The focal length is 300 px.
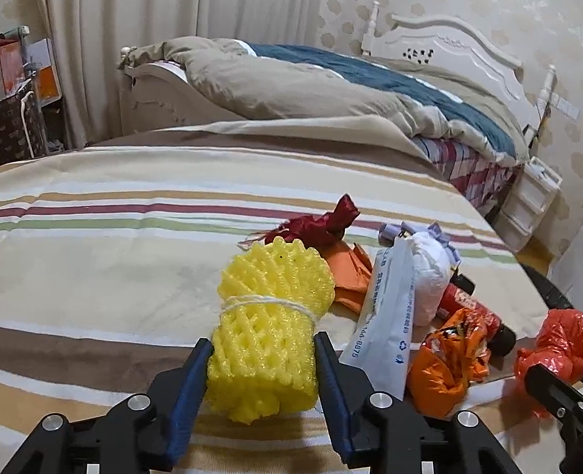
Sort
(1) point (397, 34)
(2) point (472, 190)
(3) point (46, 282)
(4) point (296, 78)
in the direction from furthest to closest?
(1) point (397, 34)
(2) point (472, 190)
(4) point (296, 78)
(3) point (46, 282)

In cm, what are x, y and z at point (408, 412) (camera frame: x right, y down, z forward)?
(3.3, 4.6, 6.8)

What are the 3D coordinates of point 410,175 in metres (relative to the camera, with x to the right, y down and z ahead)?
(0.149, -0.079, 0.354)

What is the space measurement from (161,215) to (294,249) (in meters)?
0.131

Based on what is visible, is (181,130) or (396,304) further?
(181,130)

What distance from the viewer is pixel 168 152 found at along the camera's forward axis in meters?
0.295

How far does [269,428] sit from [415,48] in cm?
263.3

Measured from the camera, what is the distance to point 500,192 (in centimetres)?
158.5

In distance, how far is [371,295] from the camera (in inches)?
5.64

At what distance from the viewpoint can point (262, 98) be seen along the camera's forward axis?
48.4 cm

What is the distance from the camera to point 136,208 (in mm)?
219

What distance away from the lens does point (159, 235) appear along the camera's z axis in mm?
199

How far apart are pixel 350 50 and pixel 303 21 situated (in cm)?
53.5

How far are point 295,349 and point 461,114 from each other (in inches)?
33.25

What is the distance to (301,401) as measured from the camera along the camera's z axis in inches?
3.89

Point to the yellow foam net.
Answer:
[268,328]

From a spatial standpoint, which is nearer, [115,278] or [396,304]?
[396,304]

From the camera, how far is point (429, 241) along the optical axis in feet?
0.587
